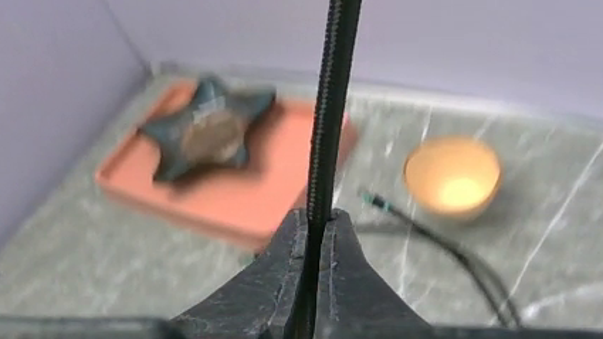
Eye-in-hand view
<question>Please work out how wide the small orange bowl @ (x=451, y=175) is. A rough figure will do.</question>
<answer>about 11 centimeters</answer>
